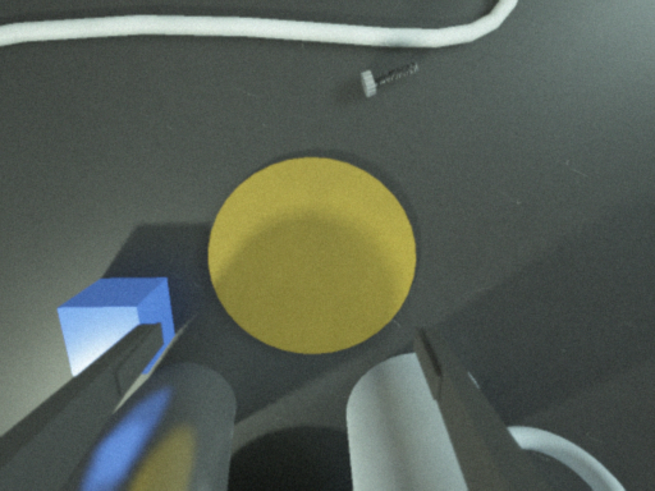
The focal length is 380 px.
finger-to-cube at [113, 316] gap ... 9.0 cm.
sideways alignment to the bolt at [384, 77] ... Right: 3.3 cm.
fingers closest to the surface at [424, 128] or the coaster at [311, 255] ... The coaster at [311, 255].
